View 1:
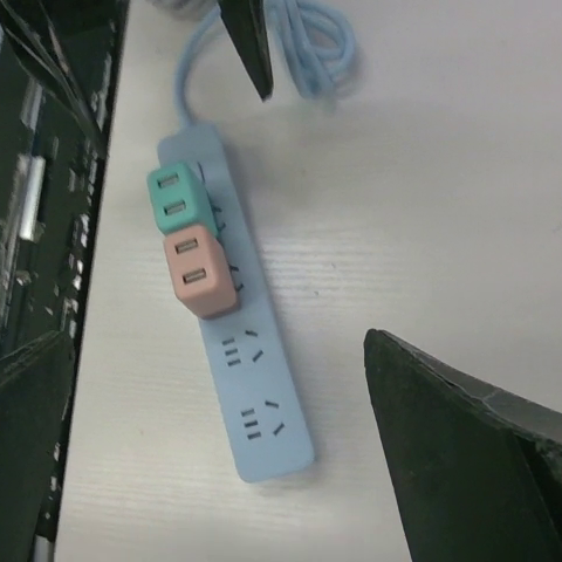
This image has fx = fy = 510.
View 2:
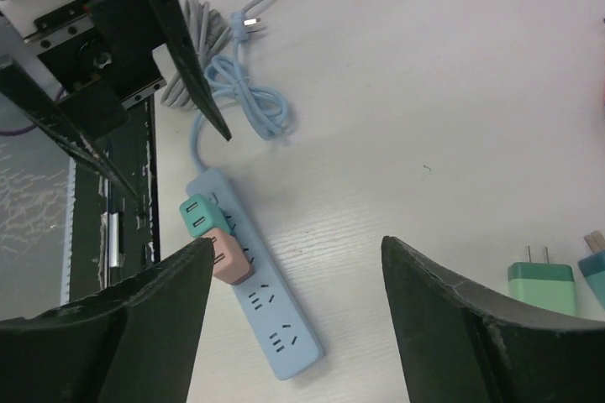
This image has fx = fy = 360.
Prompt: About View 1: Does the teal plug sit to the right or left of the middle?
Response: left

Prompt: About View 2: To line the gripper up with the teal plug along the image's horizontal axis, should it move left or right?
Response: right

